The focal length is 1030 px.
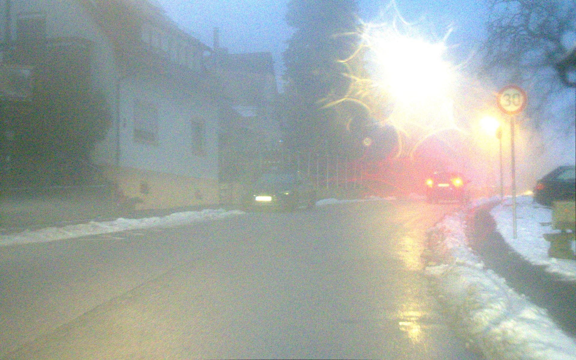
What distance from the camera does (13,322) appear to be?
9937mm

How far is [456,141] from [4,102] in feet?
30.1

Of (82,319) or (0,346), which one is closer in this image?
(0,346)

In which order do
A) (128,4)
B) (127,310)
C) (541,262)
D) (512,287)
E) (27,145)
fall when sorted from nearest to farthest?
1. (127,310)
2. (512,287)
3. (541,262)
4. (27,145)
5. (128,4)

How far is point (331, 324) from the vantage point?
33.0ft

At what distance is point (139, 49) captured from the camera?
3224 centimetres

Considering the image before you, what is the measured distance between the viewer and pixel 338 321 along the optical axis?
33.6 ft

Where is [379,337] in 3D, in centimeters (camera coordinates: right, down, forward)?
(84, 143, 923)

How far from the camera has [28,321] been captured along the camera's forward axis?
991cm

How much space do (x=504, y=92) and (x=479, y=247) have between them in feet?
11.3

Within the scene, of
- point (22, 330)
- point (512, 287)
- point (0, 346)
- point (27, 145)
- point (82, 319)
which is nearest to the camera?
point (0, 346)

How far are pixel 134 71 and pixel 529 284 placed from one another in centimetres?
2193

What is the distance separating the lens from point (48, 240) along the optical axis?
1934cm

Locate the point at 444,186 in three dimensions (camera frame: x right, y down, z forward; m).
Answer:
(7.19, 0.45, 46.61)

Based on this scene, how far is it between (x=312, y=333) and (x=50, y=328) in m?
2.44

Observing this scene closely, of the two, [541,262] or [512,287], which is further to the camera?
[541,262]

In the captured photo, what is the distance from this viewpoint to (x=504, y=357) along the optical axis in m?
7.98

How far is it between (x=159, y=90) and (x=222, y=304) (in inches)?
939

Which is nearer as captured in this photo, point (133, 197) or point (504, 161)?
point (504, 161)

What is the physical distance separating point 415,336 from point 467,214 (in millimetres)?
17838

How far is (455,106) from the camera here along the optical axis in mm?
19450

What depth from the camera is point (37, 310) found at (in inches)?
421

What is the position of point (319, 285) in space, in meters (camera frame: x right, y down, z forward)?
(0.42, 1.38, 13.04)
